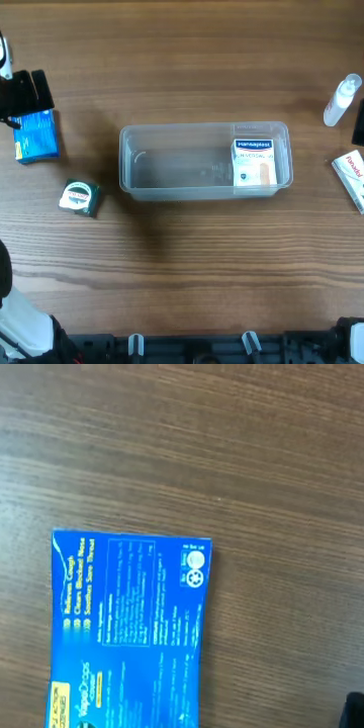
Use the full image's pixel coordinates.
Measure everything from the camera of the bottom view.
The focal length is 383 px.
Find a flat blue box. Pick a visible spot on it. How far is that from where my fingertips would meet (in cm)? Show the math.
Where the fingertips would meet: at (155, 711), depth ~ 9.5 cm
Flat blue box: at (129, 640), depth ~ 19.2 cm
Forward = object depth - fingertip depth = 19.2 - 9.5 = 9.7 cm
Right of the fingertips ~ -1.4 cm
Down from the fingertips ~ -0.1 cm
Total distance = sqrt(forward**2 + right**2 + down**2) = sqrt(9.7**2 + (-1.4)**2 + (-0.1)**2) = 9.8 cm
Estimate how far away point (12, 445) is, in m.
0.22
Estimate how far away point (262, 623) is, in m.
0.23
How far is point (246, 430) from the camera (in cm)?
22.3
